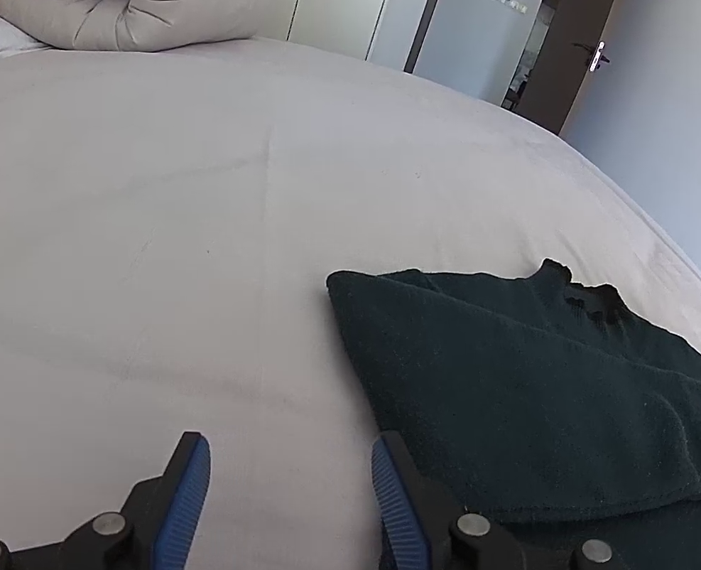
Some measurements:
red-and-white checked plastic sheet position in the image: Not in view
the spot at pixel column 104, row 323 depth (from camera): 16.6 centimetres
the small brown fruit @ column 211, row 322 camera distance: No small brown fruit in this image
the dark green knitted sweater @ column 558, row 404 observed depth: 19.9 centimetres
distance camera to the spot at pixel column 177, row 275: 20.4 centimetres
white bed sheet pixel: column 75, row 261
